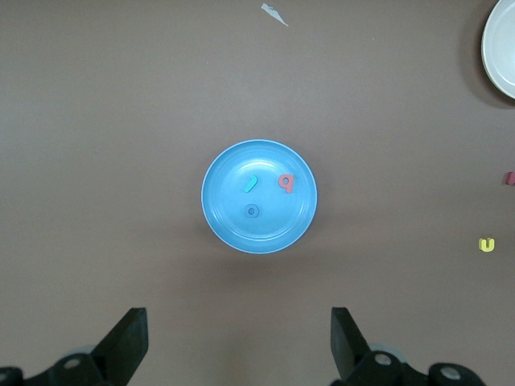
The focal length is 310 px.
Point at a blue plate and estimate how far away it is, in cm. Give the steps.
Pixel: (258, 186)
Edges: (201, 196), (316, 196)
Apparent size = 316 - 201 = 115 px
Real size ≈ 19.7 cm
Depth = focal length * real size / apparent size = 310 * 19.7 / 115 = 53.1 cm
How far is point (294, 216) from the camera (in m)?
0.548
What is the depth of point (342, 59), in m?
0.524
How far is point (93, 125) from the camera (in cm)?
54.0
